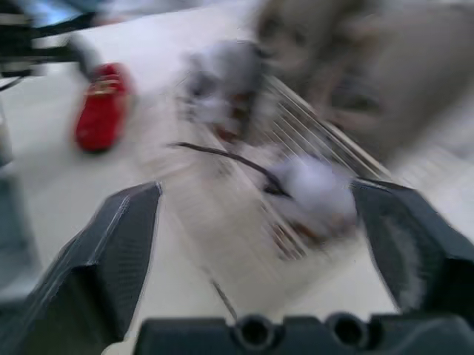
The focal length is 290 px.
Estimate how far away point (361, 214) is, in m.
0.098
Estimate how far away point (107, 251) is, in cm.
6.3
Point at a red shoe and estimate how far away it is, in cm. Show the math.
Location: (107, 101)
Edge pixels: (84, 102), (127, 114)
Span in pixels = sqrt((127 - 84)^2 + (114 - 102)^2) = 45 px
True span ≈ 6.4 cm
Distance = focal length * true span / span in pixels = 290 * 6.4 / 45 = 41.2 cm
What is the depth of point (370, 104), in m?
0.207
